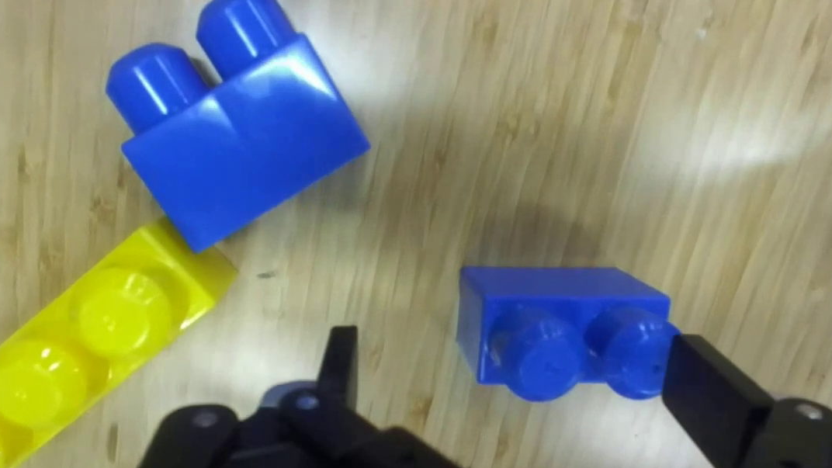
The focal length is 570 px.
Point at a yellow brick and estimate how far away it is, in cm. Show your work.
Position in the image: (65, 365)
Opposite edges: (29, 320), (97, 401)
Size in pixels = √((97 − 29)² + (401 − 320)²) = 106 px
True size ≈ 3.0 cm
Depth = focal length × true size / size in pixels = 570 × 3.0 / 106 = 16.1 cm
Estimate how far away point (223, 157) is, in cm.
16.5
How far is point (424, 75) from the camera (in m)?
0.195
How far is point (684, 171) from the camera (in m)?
0.214
